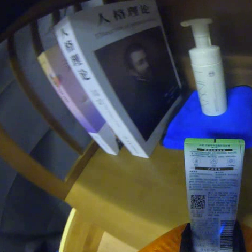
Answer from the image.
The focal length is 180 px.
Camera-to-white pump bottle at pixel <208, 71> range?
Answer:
20.5 cm
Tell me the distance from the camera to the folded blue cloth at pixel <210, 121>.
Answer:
23.7 cm
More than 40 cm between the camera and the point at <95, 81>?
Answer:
No
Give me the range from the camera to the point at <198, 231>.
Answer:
9.9 cm
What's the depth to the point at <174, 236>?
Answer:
10.1 cm
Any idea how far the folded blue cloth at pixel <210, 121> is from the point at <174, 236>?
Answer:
19.5 cm
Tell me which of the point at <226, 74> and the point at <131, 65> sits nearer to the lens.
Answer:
The point at <131, 65>
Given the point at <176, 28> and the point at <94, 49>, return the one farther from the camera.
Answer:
The point at <176, 28>
